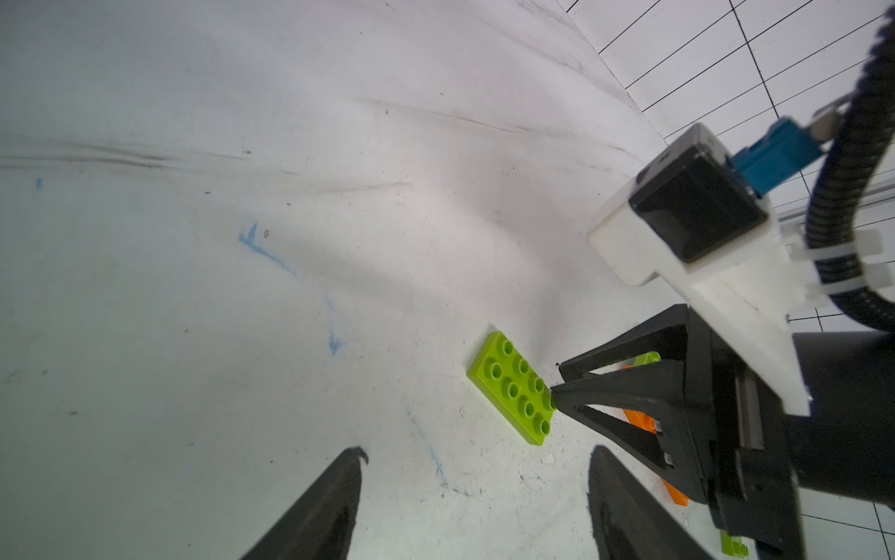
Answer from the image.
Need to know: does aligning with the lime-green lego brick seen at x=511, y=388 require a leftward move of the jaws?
No.
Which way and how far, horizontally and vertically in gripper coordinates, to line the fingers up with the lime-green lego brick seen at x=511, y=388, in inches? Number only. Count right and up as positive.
1.2, -2.0
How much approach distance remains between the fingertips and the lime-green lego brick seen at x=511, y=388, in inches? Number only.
3.0
